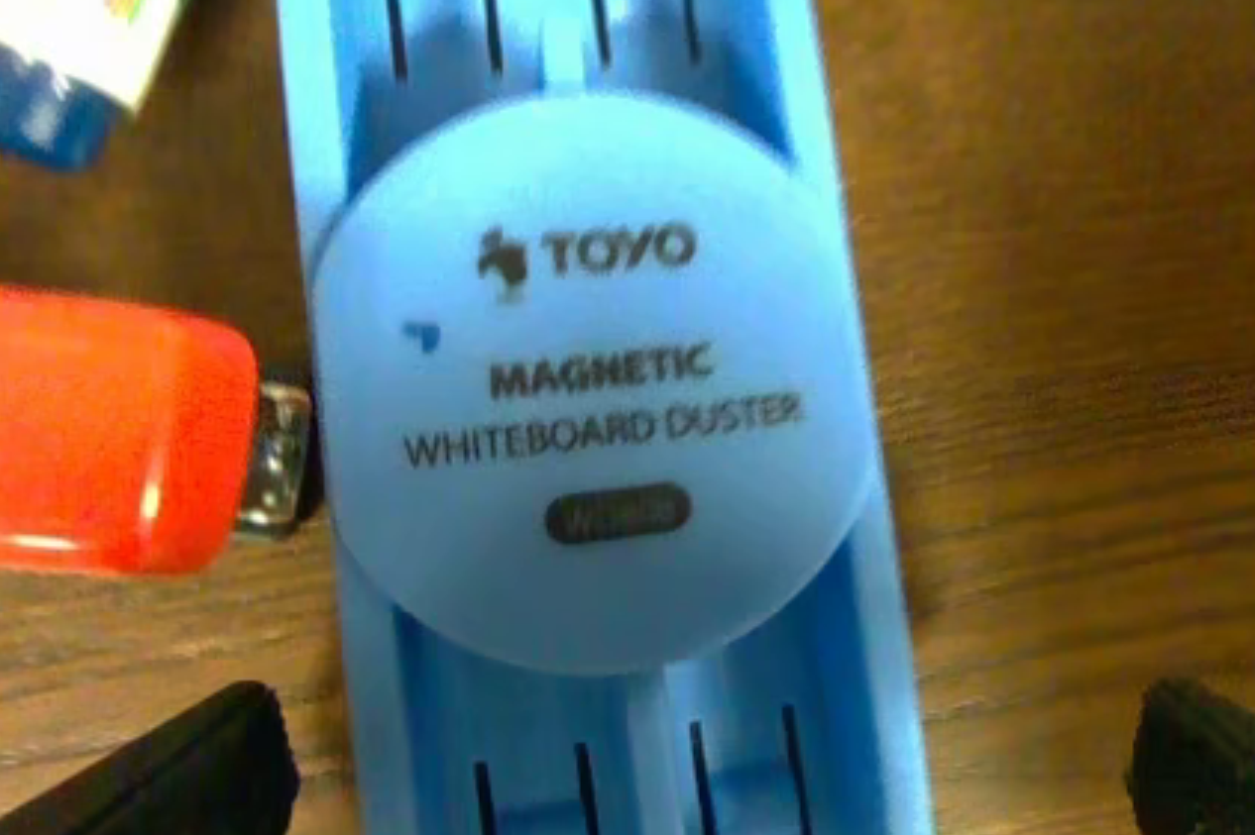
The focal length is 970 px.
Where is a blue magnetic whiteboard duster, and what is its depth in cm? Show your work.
Pixel: (626, 622)
Opposite edges: (322, 414), (863, 357)
Size in the image = √((863 - 322)² + (414 - 357)²) = 544 px
Real size ≈ 5.0 cm
Depth = focal length × real size / size in the image = 970 × 5.0 / 544 = 8.9 cm
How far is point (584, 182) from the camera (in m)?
0.09
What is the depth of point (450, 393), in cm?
8.6
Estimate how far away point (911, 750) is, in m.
0.09
